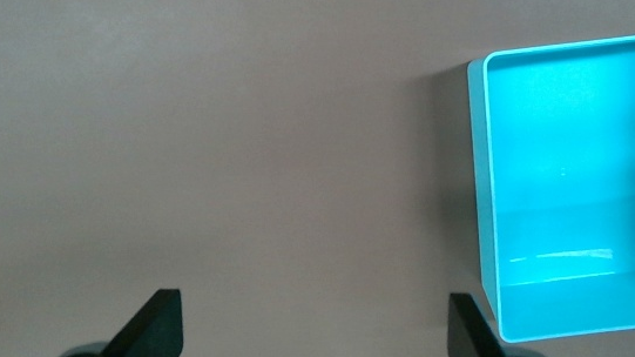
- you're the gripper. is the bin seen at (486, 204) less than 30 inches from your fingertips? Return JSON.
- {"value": true}
